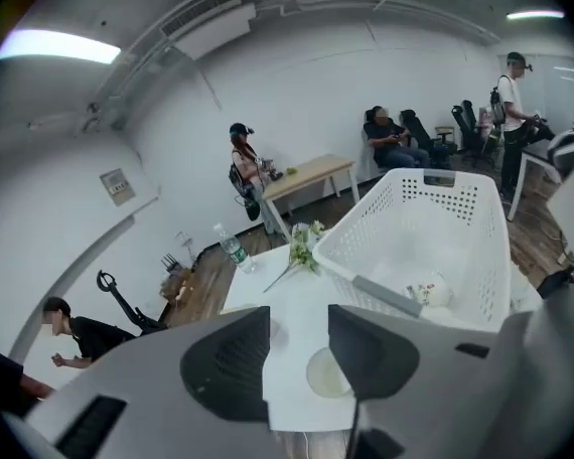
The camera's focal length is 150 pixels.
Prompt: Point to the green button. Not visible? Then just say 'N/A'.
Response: N/A

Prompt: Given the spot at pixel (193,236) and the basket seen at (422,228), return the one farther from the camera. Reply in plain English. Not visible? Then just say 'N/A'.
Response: The spot at pixel (193,236), by depth.

